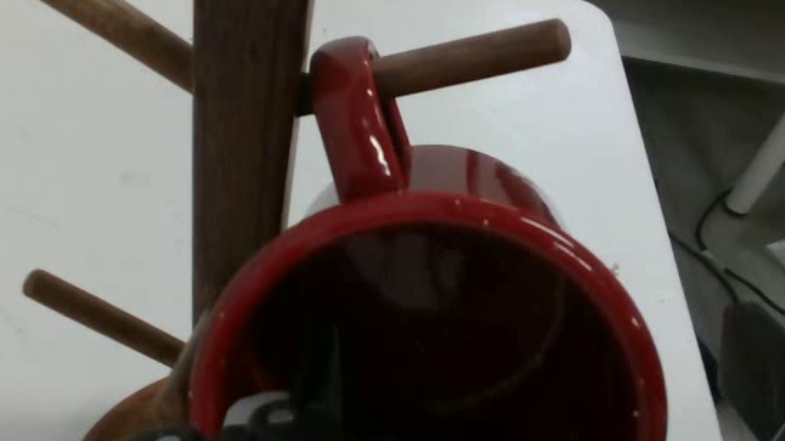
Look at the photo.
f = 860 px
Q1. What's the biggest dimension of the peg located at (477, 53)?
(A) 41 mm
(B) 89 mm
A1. (A)

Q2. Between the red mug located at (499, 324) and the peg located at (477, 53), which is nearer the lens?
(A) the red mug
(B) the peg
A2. (B)

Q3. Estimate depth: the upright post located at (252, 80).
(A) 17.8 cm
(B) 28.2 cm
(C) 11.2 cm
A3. (A)

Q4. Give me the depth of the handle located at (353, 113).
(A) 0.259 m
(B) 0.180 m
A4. (B)

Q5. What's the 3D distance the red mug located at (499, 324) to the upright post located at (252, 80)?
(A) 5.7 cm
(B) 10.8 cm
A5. (B)

